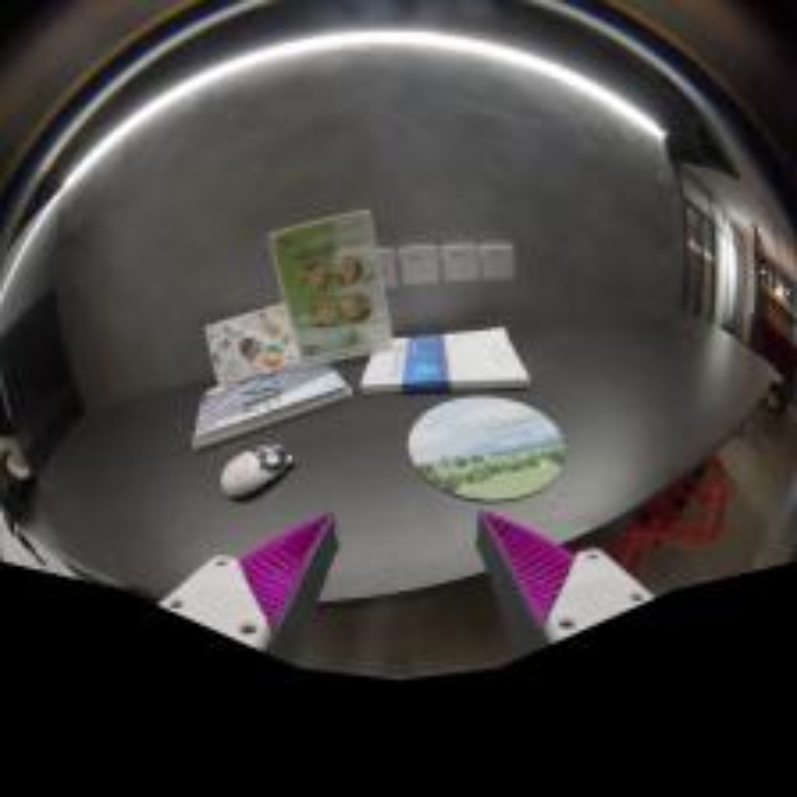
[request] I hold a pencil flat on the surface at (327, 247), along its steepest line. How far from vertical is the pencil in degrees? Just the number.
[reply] 1
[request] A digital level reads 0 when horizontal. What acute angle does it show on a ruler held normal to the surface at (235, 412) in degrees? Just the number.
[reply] 87
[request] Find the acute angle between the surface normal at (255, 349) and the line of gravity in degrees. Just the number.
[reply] 74
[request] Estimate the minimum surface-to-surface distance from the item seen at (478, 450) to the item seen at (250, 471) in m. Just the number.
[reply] 0.157
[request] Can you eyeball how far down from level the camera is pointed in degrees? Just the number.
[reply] 30
